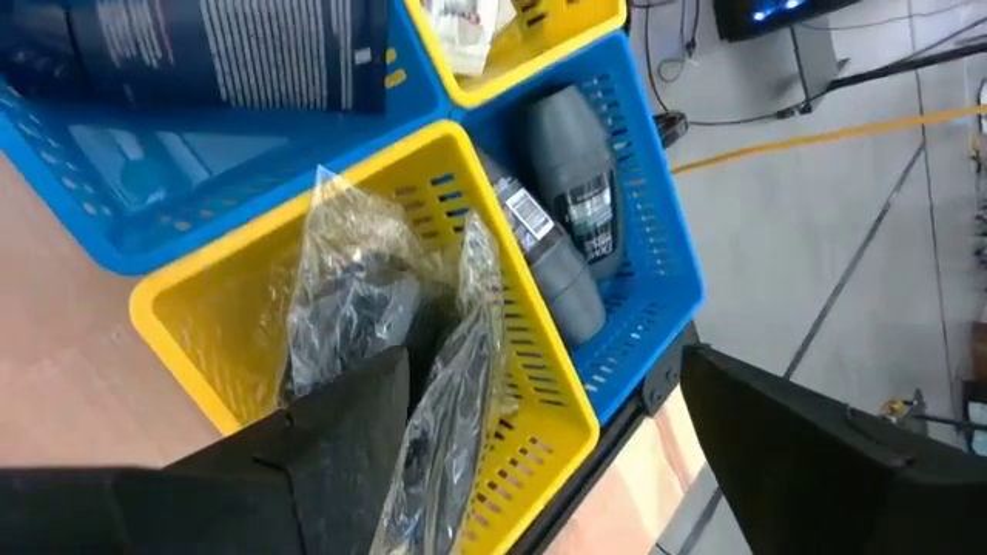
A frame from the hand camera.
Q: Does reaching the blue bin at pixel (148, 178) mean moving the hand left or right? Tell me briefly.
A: The blue bin at pixel (148, 178)? left.
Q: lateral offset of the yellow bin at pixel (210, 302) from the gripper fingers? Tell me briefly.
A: That's 10.9 cm left.
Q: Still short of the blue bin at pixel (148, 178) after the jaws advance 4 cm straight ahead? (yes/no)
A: Yes
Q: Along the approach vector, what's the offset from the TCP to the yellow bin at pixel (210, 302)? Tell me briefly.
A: 6.0 cm ahead.
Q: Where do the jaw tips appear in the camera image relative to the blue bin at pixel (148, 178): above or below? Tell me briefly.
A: The jaw tips appear below the blue bin at pixel (148, 178) in the camera image.
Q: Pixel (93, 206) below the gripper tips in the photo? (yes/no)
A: No.
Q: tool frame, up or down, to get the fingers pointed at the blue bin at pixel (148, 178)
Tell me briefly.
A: You'd move up.
